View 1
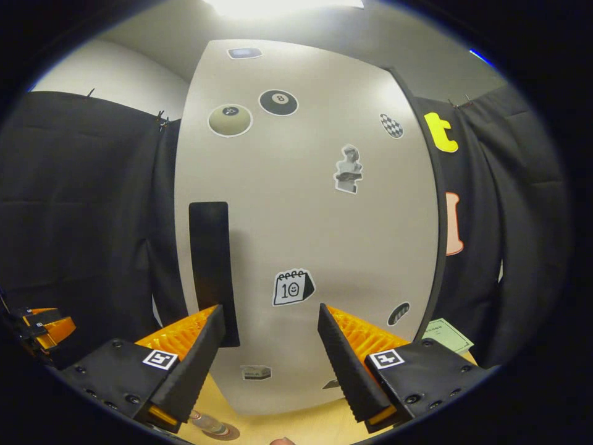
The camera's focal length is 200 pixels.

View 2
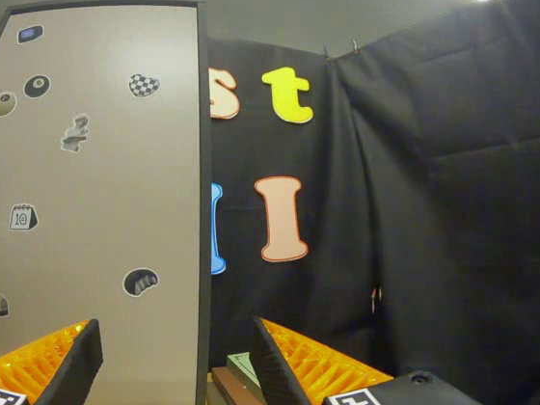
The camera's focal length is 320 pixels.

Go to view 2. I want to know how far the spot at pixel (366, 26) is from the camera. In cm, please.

Around 253.7 centimeters.

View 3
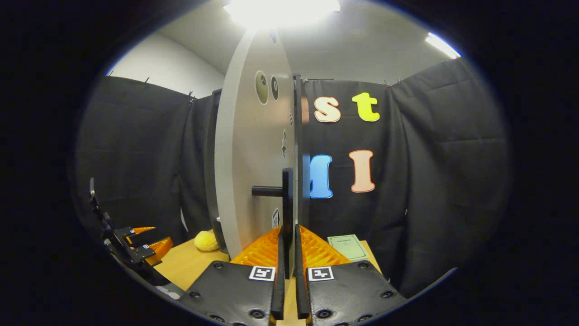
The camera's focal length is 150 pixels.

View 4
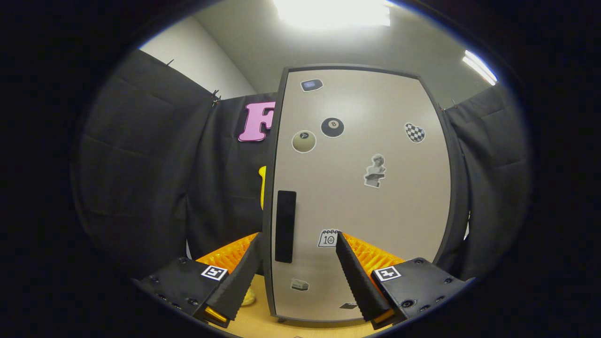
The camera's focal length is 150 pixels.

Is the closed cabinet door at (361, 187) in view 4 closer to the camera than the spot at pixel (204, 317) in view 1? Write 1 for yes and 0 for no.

0

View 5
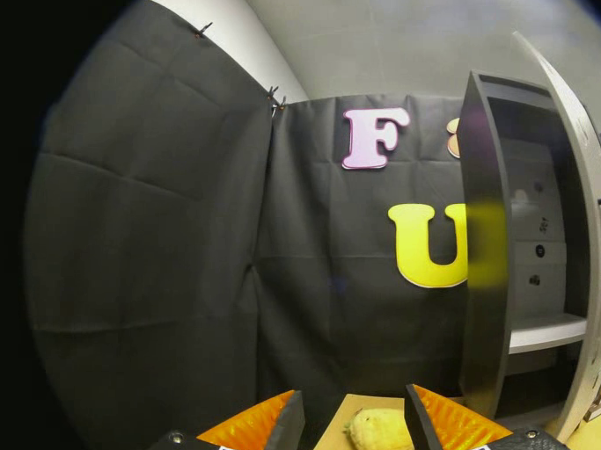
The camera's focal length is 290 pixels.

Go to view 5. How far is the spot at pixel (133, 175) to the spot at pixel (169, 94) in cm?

Around 44.4 centimeters.

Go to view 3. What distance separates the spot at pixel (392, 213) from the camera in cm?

Around 69.8 centimeters.

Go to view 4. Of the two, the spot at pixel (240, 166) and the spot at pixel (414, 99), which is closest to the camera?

The spot at pixel (414, 99).

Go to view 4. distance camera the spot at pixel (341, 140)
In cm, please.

Around 26.1 centimeters.

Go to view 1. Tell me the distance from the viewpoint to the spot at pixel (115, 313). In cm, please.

Around 61.4 centimeters.

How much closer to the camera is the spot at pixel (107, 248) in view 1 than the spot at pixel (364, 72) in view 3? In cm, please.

21.4 centimeters.

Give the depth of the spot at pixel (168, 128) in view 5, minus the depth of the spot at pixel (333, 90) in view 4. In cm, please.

77.5 centimeters.

